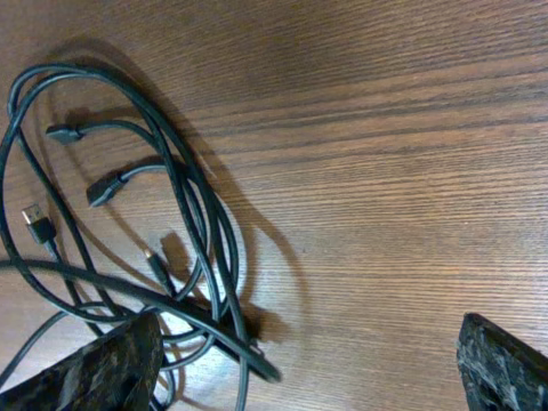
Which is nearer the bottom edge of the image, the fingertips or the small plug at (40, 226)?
The fingertips.
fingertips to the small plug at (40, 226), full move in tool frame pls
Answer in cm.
Left 22.8 centimeters / down 7.4 centimeters / forward 19.9 centimeters.
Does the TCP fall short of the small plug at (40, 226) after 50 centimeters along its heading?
No.
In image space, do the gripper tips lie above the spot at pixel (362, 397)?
Yes.
